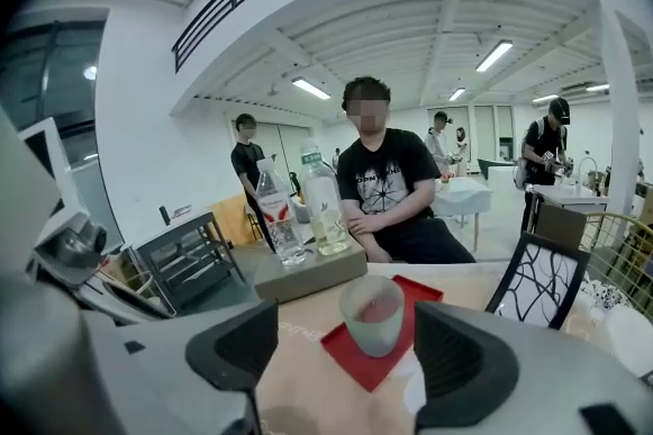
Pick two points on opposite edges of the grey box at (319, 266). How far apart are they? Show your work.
Physical span ≈ 23.3 cm
Endpoints: (254, 285), (364, 253)
Span in pixels = sqrt((364 - 254)^2 + (285 - 253)^2) = 115 px
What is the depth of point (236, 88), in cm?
228.2
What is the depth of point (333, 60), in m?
2.208
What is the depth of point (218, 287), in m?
1.464
